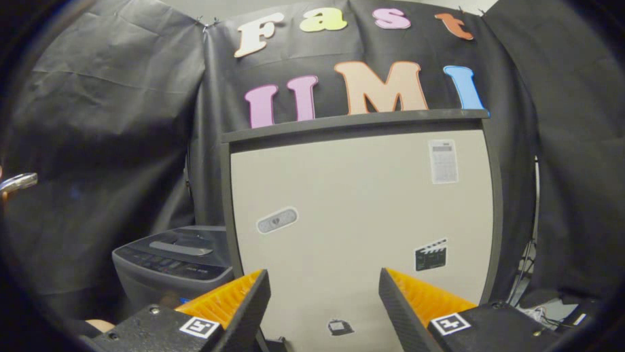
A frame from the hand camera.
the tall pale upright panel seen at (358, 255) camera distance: 0.24m.
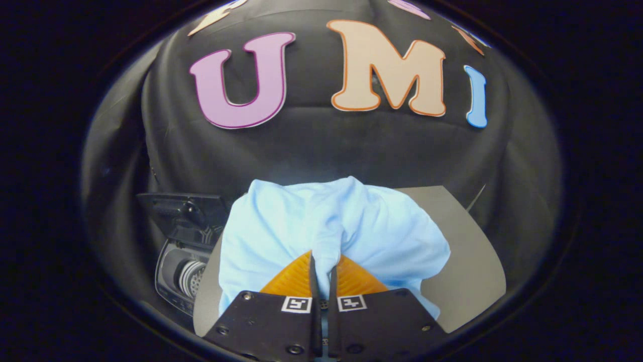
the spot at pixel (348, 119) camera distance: 0.36m.
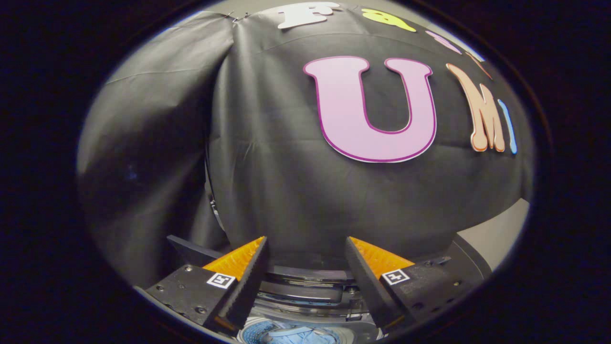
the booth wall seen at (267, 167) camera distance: 0.35m.
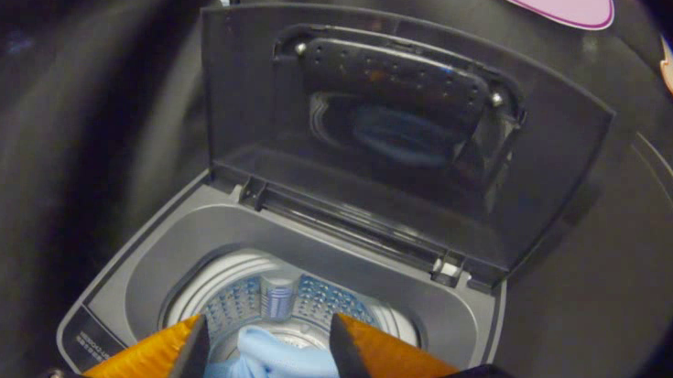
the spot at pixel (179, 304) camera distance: 0.23m.
